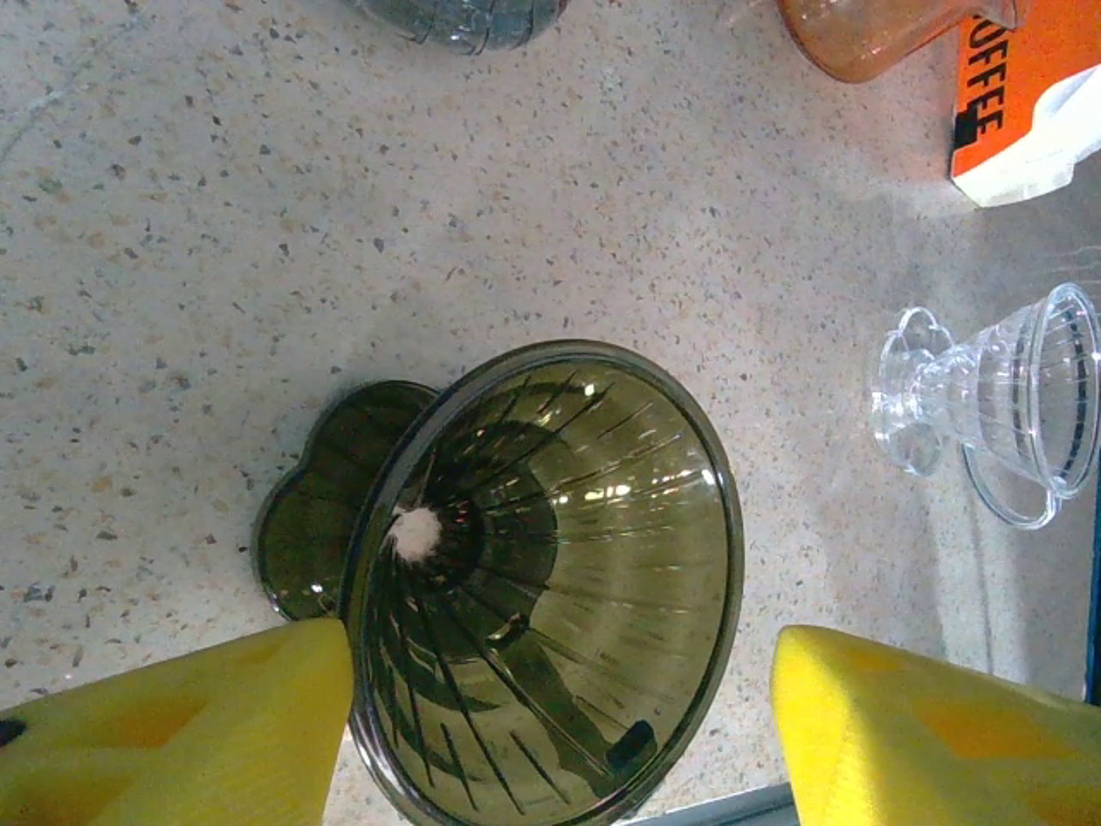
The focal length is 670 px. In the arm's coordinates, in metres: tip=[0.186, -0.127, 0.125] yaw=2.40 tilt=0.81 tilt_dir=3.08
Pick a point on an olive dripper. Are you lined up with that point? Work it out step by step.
Olive dripper: pixel (551, 551)
Where the gripper would land, going straight down: (304, 539)
Error right in the image ≈ 0.062 m
Error up in the image ≈ -0.007 m
Image right, in the arm's axes = (cos(yaw), sin(yaw)) = (cos(2.40), sin(2.40)) = (-0.737, 0.675)
Image up, in the arm's axes = (-sin(yaw), cos(yaw)) = (-0.675, -0.737)
Move = error right * image right + error up * image up = 0.062 * (-0.737, 0.675) + (-0.007) * (-0.675, -0.737) = (-0.041, 0.047) m
Target = tip + move = (0.186, -0.127) + (-0.041, 0.047) = (0.145, -0.080) m
Length of the move = sqrt((-0.041)^2 + 0.047^2) = 0.062 m
Lined up (within 0.02 m)? 0.062 >= 0.02, so no
